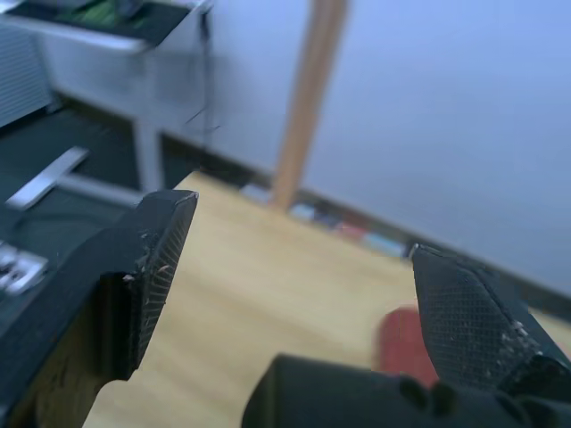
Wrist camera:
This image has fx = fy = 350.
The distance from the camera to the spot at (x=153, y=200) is 3.3 inches.
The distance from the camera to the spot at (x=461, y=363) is 2.9 inches.
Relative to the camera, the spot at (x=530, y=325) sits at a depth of 2.6 inches.
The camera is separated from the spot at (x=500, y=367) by 2.5 inches.
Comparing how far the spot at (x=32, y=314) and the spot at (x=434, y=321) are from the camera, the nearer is the spot at (x=32, y=314).
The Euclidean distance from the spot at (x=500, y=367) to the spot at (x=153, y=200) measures 3.1 inches.
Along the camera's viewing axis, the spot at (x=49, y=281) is 2.6 inches out.
